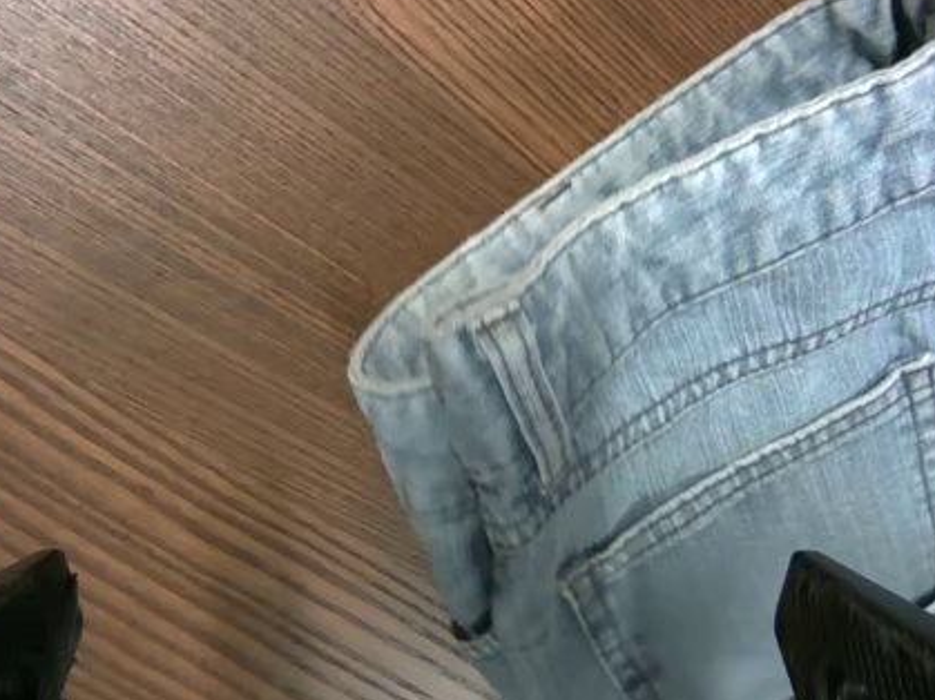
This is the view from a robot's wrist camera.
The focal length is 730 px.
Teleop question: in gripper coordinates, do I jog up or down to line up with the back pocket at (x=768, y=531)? down
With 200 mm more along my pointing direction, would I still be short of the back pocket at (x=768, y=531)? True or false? false
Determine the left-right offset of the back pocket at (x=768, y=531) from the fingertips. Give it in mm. right by 106 mm
